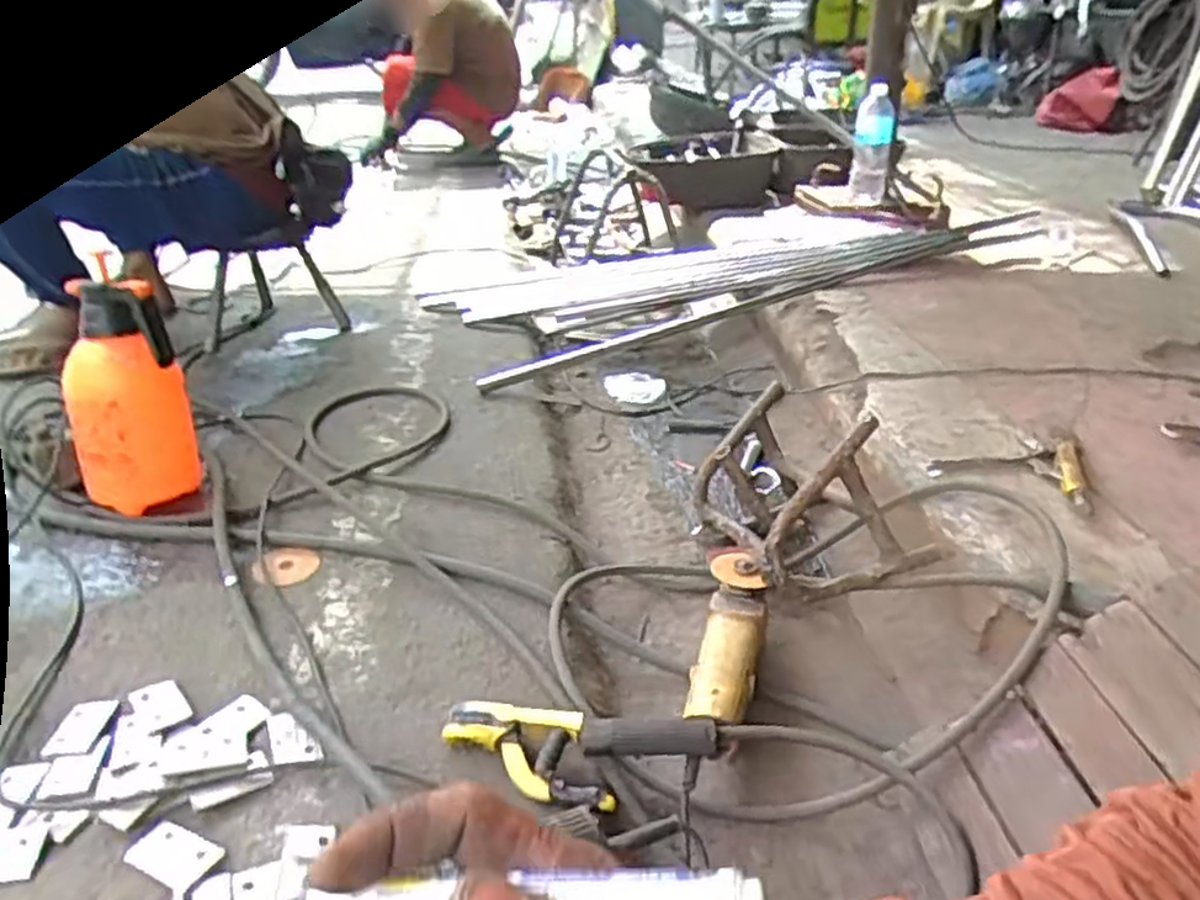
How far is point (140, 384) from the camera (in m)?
1.001
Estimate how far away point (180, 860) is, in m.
0.667
